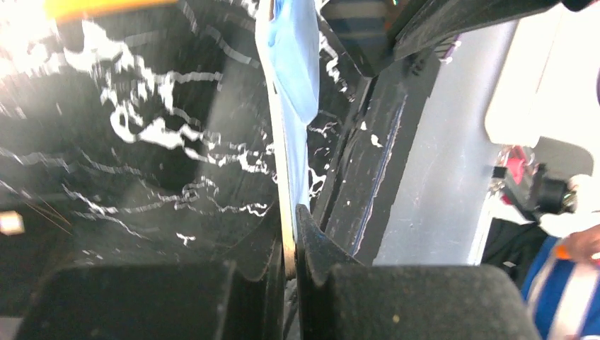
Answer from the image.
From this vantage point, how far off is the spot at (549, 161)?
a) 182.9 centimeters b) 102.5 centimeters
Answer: a
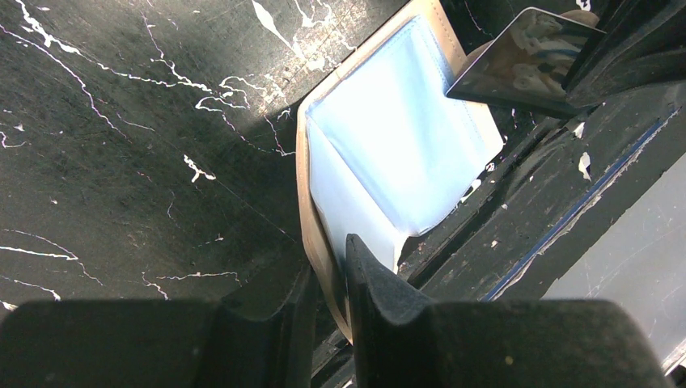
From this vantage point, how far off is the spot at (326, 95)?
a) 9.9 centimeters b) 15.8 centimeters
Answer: b
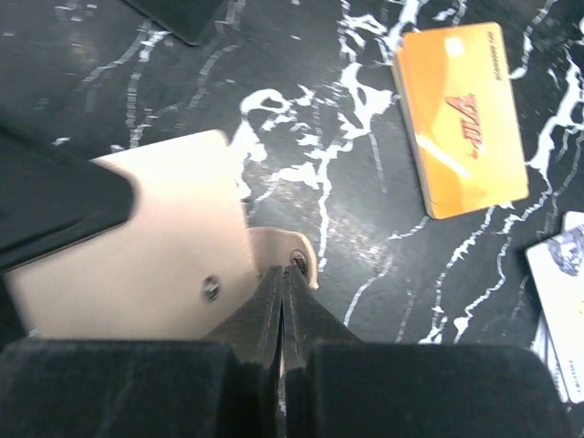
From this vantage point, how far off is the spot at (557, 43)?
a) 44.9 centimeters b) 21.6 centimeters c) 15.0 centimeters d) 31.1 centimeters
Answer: b
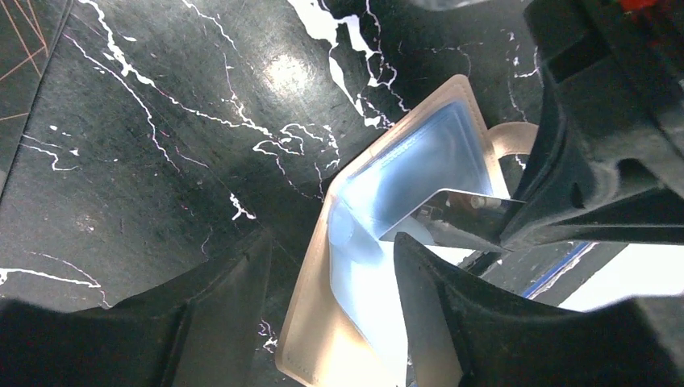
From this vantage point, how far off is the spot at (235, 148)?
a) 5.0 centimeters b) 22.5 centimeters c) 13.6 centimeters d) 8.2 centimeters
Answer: c
